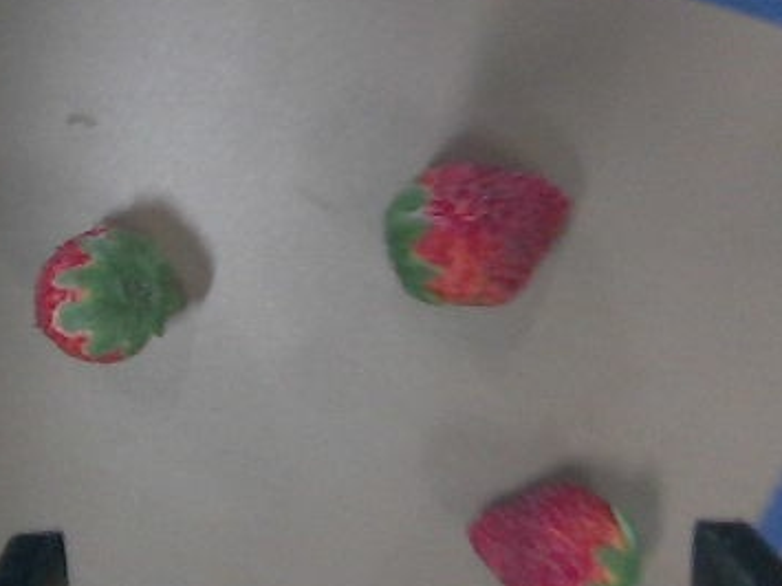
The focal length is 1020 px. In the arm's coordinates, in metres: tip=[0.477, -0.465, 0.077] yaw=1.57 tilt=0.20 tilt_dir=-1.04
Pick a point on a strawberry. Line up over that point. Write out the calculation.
Strawberry: pixel (109, 289)
Where the gripper would land: (414, 350)
Gap right in the image ≈ -0.066 m
Gap up in the image ≈ 0.021 m
Image right, in the arm's axes = (cos(yaw), sin(yaw)) = (cos(1.57), sin(1.57)) = (0.001, 1.000)
Image up, in the arm's axes = (-sin(yaw), cos(yaw)) = (-1.000, 0.001)
Move = gap right × image right + gap up × image up = -0.066 × (0.001, 1.000) + 0.021 × (-1.000, 0.001) = (-0.021, -0.066) m
Goal = tip + move = (0.477, -0.465) + (-0.021, -0.066) = (0.456, -0.531) m
Distance to move = √((-0.021)² + (-0.066)²) = 0.069 m
Lined up before the move (within 0.02 m)? 0.069 ≥ 0.02, so no
